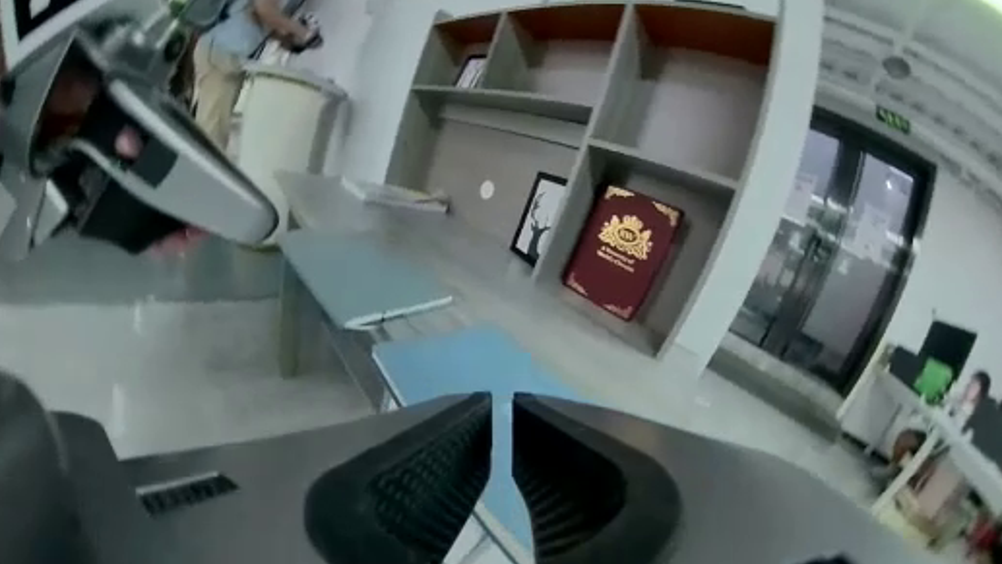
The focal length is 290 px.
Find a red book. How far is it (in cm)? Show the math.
Location: (626, 252)
Edges: (583, 234), (664, 270)
Size in pixels = sqrt((664 - 583)^2 + (270 - 234)^2) = 89 px
Actual size: about 16.4 cm
Depth = focal length * actual size / size in pixels = 290 * 16.4 / 89 = 53.4 cm
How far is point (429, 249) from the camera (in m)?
0.515
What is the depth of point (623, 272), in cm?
51.0
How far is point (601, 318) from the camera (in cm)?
48.1
